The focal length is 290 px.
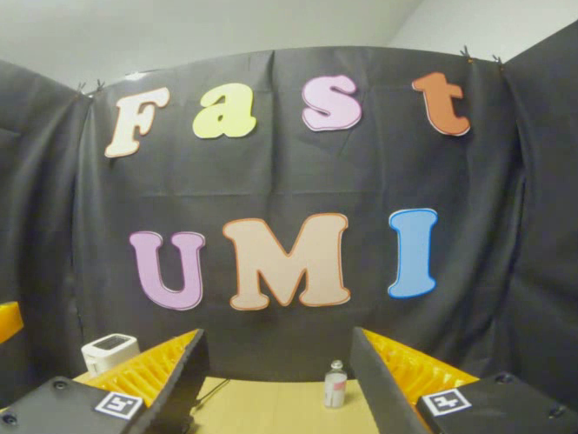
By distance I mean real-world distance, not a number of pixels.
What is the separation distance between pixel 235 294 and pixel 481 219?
32.67 inches

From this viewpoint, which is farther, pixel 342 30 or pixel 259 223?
pixel 342 30

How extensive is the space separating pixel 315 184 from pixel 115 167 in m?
0.754

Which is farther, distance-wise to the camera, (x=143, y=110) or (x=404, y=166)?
(x=143, y=110)

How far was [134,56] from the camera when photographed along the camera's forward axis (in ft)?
5.226

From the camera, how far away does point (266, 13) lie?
146.7cm

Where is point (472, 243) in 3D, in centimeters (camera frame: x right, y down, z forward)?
(58.5, 9.6, 74.7)

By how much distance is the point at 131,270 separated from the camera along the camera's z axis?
858mm

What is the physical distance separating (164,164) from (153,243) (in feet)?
1.017

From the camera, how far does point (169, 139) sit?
2.915 feet

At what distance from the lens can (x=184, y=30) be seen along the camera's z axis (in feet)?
4.923

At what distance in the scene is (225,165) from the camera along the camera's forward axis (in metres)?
0.858

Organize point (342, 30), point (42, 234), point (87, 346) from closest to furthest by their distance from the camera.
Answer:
point (87, 346), point (42, 234), point (342, 30)

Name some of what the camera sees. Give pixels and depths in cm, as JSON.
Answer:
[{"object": "white box", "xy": [109, 352], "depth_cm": 64.4}]

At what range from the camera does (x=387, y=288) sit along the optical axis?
2.548ft

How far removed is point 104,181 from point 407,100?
115.6cm

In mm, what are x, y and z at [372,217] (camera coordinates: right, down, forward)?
(246, 0, 796)

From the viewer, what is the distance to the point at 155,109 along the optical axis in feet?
2.979
